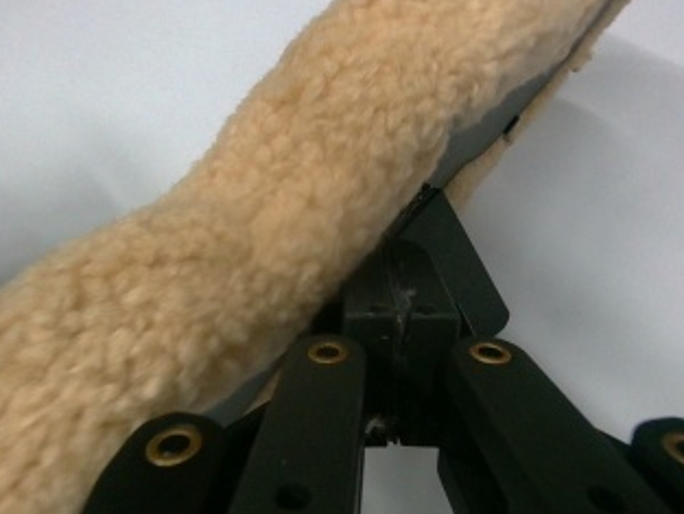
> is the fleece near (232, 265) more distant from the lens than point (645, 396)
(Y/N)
N
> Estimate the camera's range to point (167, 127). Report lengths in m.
0.243 meters
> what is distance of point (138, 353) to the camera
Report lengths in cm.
9.1 centimeters
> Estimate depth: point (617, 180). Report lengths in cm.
20.2 centimeters
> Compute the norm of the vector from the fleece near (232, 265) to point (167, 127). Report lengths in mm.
180 millimeters
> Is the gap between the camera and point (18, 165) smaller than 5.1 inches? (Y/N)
N
